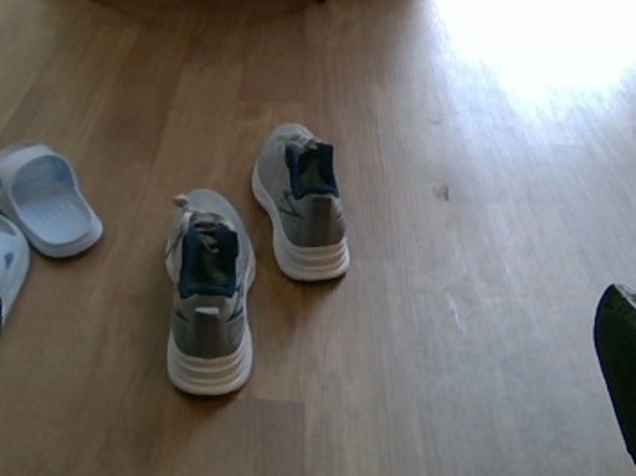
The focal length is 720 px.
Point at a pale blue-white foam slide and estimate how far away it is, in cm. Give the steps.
Pixel: (33, 186)
Edge pixels: (18, 225), (73, 173)
Apparent size = √((73 − 18)² + (225 − 173)²) = 76 px
Actual size ≈ 9.4 cm
Depth = focal length × actual size ÷ apparent size = 720 × 9.4 ÷ 76 = 89.1 cm
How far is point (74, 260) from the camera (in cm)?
85.7
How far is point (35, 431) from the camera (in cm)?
67.5
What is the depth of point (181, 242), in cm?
73.9
